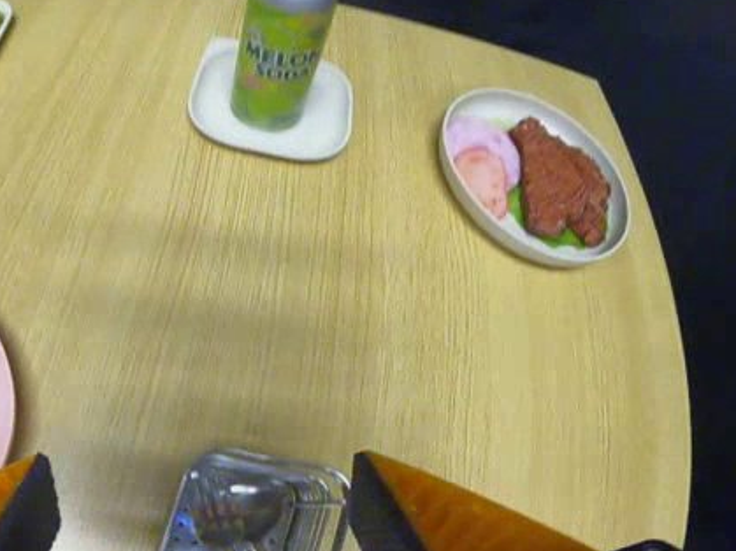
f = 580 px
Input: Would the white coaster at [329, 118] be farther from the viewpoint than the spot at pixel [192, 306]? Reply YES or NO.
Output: YES
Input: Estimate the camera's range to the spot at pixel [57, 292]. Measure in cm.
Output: 31.9 cm
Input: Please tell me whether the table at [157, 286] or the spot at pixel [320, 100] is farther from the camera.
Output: The spot at pixel [320, 100]
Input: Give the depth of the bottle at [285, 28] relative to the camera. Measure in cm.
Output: 33.4 cm
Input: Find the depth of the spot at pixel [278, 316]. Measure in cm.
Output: 36.2 cm
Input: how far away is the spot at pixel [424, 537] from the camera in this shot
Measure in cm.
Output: 11.0 cm
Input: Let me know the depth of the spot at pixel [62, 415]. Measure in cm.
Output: 28.2 cm
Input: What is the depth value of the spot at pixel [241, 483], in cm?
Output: 28.0 cm
